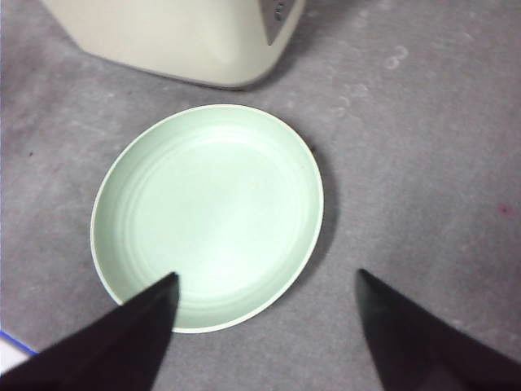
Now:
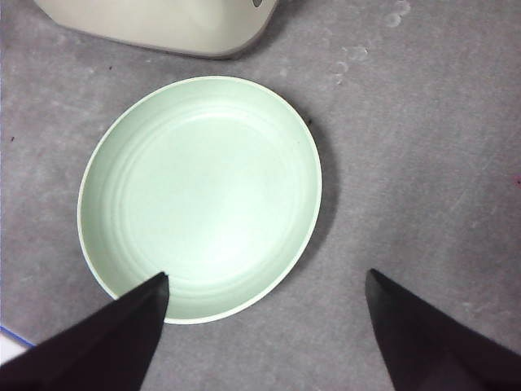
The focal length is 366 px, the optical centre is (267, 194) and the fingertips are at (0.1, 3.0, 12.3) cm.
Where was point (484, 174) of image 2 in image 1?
[473, 202]
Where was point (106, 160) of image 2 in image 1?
[120, 177]
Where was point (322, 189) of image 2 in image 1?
[323, 211]
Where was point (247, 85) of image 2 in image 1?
[256, 113]
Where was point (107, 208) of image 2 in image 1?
[118, 221]
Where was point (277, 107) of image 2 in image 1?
[283, 134]
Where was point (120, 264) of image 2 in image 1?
[127, 275]
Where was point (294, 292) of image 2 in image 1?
[293, 306]
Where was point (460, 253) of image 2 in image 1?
[450, 274]
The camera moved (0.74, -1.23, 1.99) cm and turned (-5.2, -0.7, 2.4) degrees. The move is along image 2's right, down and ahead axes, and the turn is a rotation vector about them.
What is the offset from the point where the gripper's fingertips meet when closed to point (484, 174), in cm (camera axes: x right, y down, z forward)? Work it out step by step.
Same point in image 1: (473, 202)
Lens distortion: small, but the point shifts too little to triangulate reliably
Estimated depth: about 27.0 cm
Right of the camera = (x - centre x) * depth / focal length = (484 - 267) * 27.0 / 366 = 16.0 cm
Down from the camera = (y - centre y) * depth / focal length = (174 - 194) * 27.0 / 366 = -1.5 cm
From the fingertips = (right, down, depth) - fingertips = (16.0, -1.5, 27.0) - (0.1, 3.0, 12.3) = (15.9, -4.5, 14.7) cm
Would closing now pinch that exact spot? no
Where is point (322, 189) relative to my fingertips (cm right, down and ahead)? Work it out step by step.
Same point in image 1: (323, 211)
Lens distortion: small
Corrected for the turn = (323, 211) rotated by (5.2, 0.7, -2.4) degrees = (328, 175)
Disparity in y = 175 - 189 = -14 px
Pixels from centre = 175 - 194 = -19 px
Depth = (focal length * move down - pixels from centre * move ahead) / disparity = (366 * (-1.23) - (-19) * 1.99) / (-14) = (-450.18 - (-37.81)) / (-14) = -412.37 / (-14) = 29.5 cm
Right of the camera = (x - centre x) * depth / focal length = (322 - 267) * 29.5 / 366 = 4.4 cm
Down from the camera = (y - centre y) * depth / focal length = (189 - 194) * 29.5 / 366 = -0.4 cm
From the fingertips = (right, down, depth) - fingertips = (4.4, -0.4, 29.5) - (0.1, 3.0, 12.3) = (4.3, -3.4, 17.2) cm
Would closing now pinch that exact spot? no
